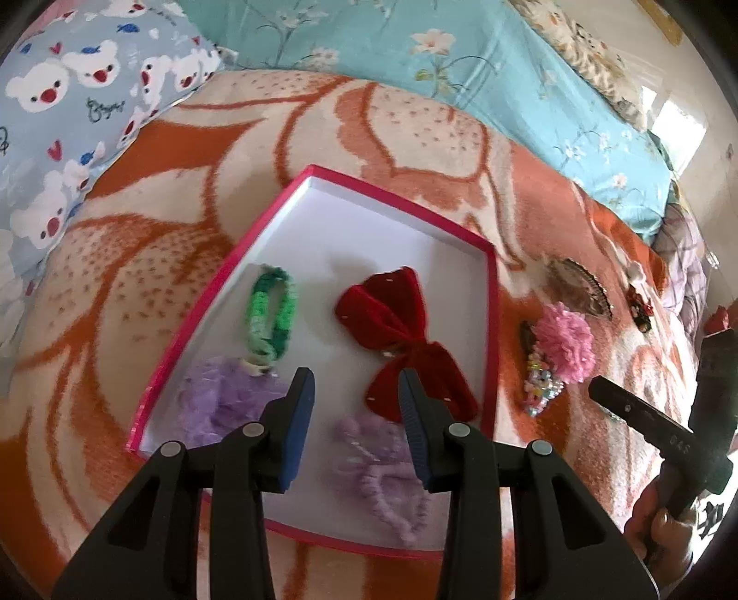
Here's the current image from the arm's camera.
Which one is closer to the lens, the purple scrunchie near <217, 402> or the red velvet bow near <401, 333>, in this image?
the purple scrunchie
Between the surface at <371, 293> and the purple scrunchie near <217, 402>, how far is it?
5.2 inches
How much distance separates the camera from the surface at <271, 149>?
11.3 inches
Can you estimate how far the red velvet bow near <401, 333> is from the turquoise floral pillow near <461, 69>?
17.2 inches
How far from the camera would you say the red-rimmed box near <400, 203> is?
10.6 inches
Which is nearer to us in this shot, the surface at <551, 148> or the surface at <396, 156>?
the surface at <396, 156>
